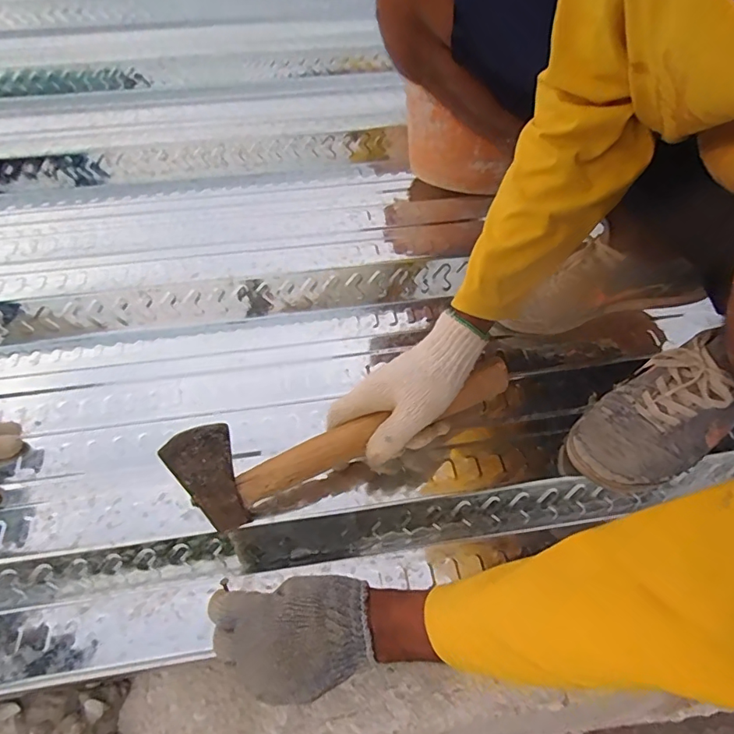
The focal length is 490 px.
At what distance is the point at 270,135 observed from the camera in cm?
90.4

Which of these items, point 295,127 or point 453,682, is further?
point 295,127

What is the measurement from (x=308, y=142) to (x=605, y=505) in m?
0.774

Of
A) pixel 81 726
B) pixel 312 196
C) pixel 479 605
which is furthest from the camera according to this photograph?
pixel 312 196

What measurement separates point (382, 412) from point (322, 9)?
4.188 feet

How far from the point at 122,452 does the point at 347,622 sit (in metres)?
0.312

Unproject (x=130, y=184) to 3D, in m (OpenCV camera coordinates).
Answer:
(-0.436, -0.337, 0.910)

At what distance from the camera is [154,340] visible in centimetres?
71.0

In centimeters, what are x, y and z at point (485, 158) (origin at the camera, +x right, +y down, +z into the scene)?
(18.2, -32.0, 75.9)

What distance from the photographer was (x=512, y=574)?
0.367 meters

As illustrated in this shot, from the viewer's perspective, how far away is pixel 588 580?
0.313 m

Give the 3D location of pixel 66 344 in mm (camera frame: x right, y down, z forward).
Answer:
(-425, -32, 699)

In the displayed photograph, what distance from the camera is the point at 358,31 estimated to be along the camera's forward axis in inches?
45.76

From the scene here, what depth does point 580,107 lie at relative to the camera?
0.415 m

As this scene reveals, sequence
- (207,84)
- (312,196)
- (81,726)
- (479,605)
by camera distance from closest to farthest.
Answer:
1. (479,605)
2. (81,726)
3. (312,196)
4. (207,84)

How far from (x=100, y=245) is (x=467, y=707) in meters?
0.761

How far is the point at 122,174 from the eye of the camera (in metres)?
0.902

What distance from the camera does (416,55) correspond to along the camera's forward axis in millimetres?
559

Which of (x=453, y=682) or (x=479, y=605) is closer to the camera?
(x=479, y=605)

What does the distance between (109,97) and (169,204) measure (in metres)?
0.421

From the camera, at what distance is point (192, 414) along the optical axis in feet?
2.017

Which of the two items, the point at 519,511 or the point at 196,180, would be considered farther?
the point at 196,180
